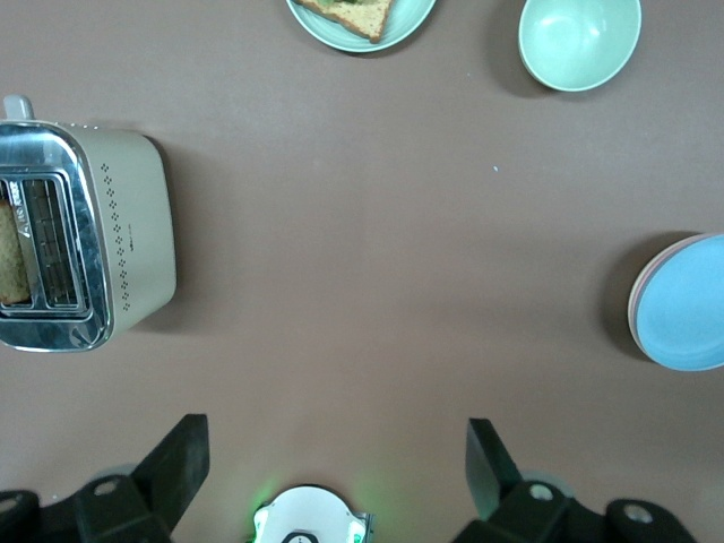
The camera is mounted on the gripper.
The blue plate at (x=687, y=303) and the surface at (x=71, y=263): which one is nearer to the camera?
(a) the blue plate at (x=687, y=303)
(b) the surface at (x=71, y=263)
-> b
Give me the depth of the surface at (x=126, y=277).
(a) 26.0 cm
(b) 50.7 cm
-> b
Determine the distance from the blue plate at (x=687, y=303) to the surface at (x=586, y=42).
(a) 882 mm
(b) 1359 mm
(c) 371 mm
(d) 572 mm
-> c
